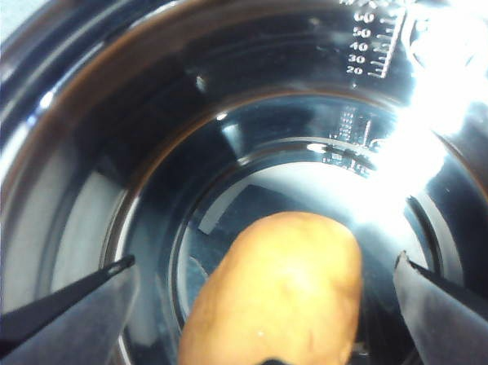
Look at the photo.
Operator: How far is the tan-orange potato laterally from where the fingertips are? [mm]
Robot: 3mm right
